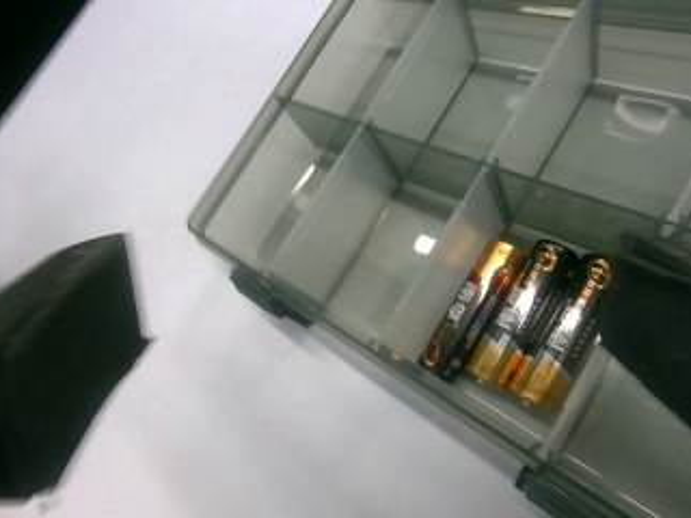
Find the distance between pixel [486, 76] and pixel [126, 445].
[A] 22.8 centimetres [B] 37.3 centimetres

[A]

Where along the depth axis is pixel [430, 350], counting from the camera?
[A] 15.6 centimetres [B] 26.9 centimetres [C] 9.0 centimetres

[A]

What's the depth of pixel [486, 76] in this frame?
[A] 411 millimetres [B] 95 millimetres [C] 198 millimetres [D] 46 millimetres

[C]

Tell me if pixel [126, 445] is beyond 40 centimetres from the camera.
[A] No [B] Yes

[A]

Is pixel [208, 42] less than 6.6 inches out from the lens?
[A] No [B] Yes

[A]

